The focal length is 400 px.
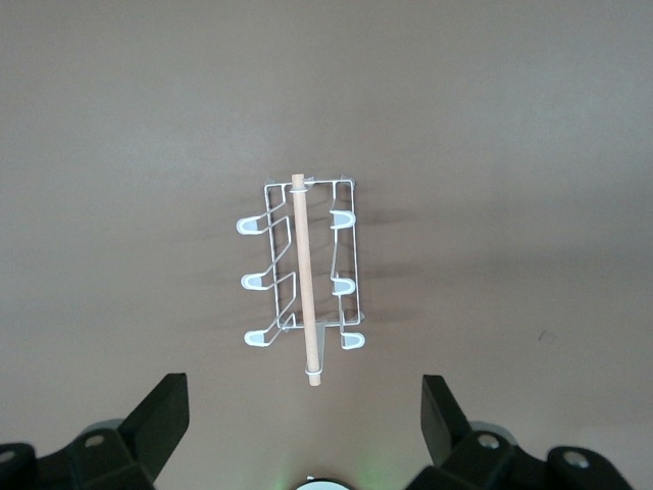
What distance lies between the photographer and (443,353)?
2.129ft

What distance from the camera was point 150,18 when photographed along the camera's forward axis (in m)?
0.562

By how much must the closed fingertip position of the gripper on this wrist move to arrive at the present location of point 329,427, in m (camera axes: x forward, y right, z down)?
(0.516, 0.009, 0.245)

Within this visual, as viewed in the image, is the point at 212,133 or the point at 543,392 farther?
the point at 543,392

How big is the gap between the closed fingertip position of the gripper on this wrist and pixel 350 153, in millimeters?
475

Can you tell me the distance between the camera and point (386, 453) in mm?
688

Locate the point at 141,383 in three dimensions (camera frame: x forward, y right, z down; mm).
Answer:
(672, -322, 229)

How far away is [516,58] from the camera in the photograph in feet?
1.835

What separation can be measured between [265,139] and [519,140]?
37.7 cm

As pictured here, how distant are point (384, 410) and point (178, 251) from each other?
0.432m

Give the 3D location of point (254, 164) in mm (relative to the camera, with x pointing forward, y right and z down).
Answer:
(597, -113, -128)

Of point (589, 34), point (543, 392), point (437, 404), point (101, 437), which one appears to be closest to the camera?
point (101, 437)

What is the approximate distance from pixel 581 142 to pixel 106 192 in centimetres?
72.2

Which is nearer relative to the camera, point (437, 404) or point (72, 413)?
point (437, 404)

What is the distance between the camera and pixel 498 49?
558mm

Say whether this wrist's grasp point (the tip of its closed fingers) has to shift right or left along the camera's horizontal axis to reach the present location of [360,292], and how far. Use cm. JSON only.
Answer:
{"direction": "right", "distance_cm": 6.0}

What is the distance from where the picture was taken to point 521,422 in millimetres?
670

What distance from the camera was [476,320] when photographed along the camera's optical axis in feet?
2.087

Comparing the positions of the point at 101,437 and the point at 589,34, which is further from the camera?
the point at 589,34

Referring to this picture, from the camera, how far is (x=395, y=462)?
27.22 inches

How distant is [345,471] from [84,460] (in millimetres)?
695

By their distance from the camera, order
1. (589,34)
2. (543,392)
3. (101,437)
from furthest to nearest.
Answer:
(543,392), (589,34), (101,437)

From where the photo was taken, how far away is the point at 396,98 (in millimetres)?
574

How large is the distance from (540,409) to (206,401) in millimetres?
569

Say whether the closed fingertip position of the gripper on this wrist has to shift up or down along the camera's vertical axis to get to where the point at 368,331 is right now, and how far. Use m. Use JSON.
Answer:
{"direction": "down", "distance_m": 0.071}

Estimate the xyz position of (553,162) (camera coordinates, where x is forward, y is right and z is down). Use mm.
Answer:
(586, 334, -129)

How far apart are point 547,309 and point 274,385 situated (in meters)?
0.463
